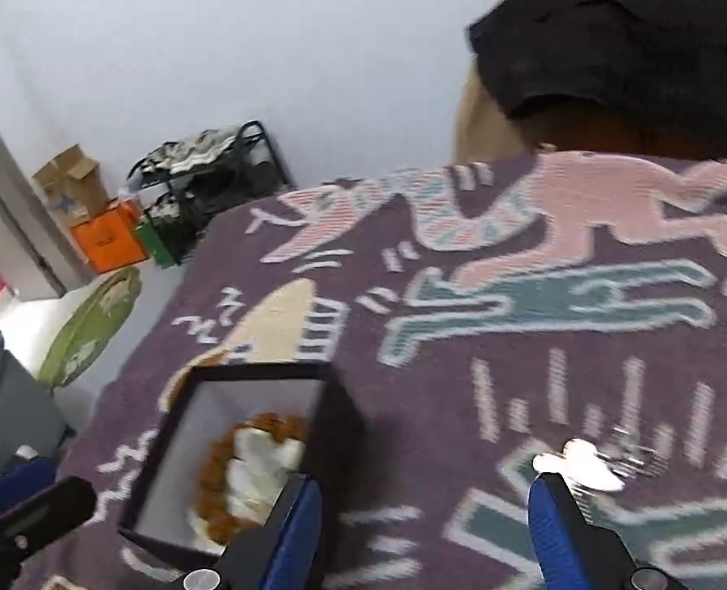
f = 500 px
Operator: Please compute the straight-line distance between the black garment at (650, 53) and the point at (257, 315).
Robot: 52.8 centimetres
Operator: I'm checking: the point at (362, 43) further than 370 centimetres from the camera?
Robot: Nope
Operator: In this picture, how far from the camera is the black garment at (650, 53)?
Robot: 47.2 centimetres
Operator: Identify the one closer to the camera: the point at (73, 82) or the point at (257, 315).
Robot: The point at (257, 315)
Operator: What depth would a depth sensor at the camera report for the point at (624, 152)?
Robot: 54.5 centimetres
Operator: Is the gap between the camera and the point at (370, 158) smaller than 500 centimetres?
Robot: Yep
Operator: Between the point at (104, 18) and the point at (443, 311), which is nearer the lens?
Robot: The point at (443, 311)
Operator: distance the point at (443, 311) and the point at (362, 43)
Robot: 150.1 centimetres
